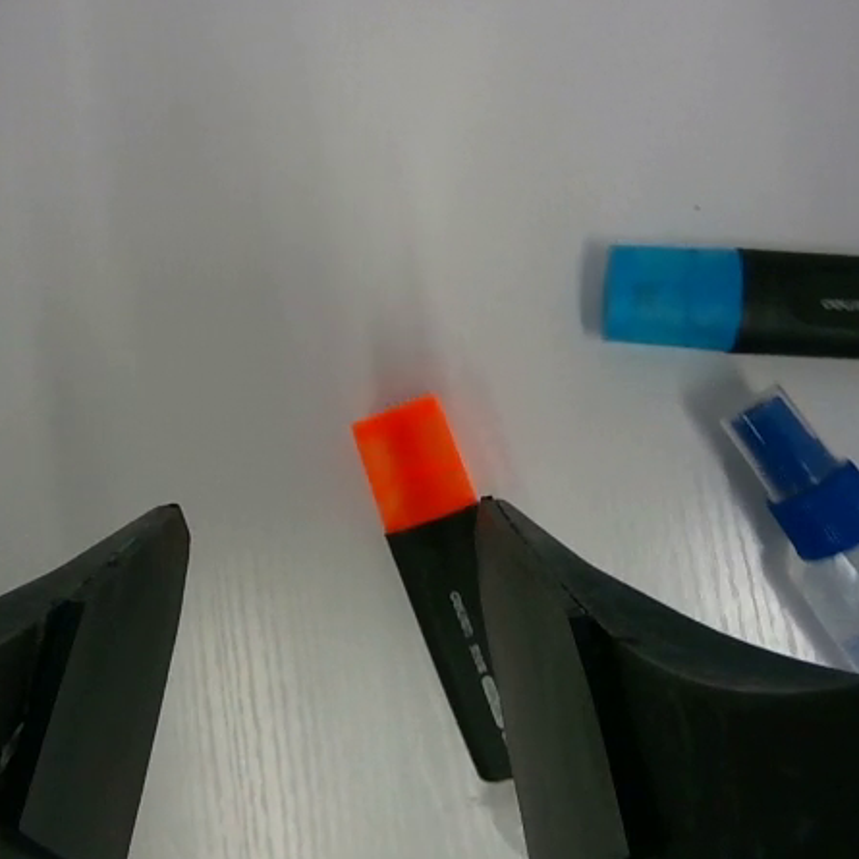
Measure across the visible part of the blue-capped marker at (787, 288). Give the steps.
Actual span ≈ 2.6 cm
Opposite edges: (784, 353), (789, 251)
Span in pixels = √((789 − 784)² + (353 − 251)²) = 102 px
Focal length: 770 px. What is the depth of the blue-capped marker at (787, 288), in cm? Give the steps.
Distance = focal length × actual span / span in pixels = 770 × 2.6 / 102 = 19.6 cm
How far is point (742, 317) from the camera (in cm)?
18.9
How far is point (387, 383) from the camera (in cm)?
22.1
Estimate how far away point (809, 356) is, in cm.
19.3
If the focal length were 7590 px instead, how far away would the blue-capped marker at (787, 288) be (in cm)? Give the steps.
Distance = focal length × actual span / span in pixels = 7590 × 2.6 / 102 = 193.5 cm
